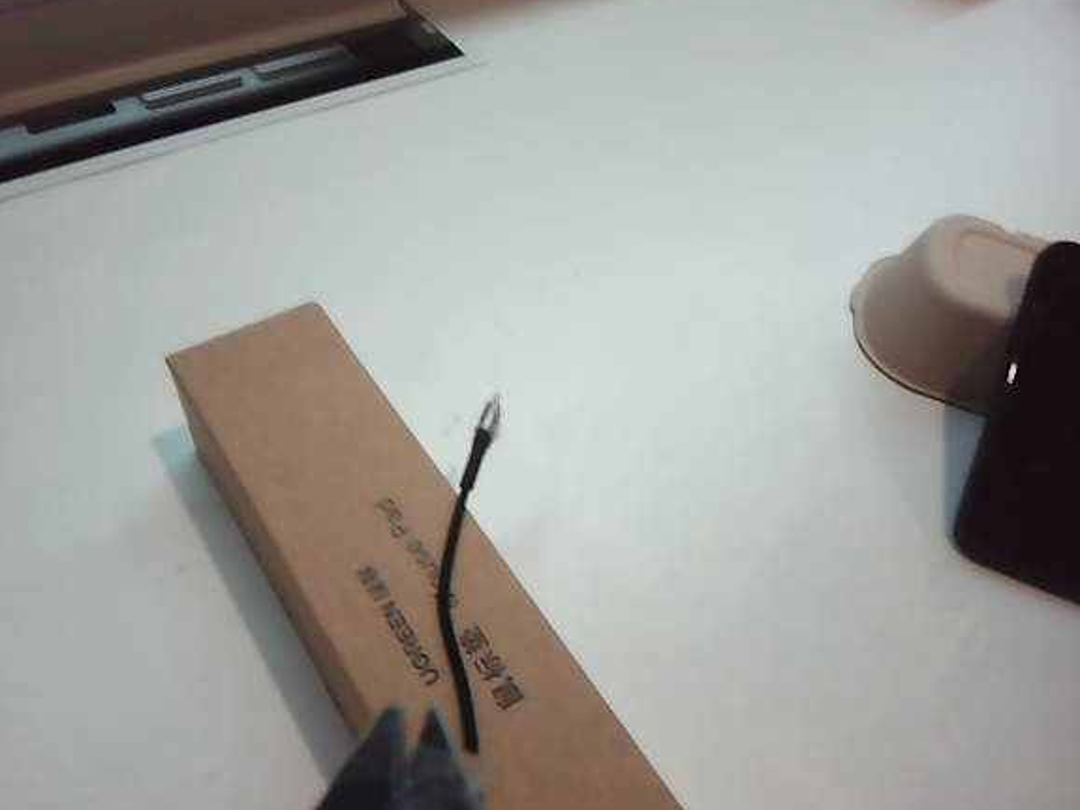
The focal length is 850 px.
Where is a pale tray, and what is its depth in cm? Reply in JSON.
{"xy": [940, 305], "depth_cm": 44.5}
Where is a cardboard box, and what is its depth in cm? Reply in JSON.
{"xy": [414, 604], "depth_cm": 28.6}
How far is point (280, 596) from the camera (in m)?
0.341
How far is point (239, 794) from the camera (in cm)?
30.6
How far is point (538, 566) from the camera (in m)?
0.373
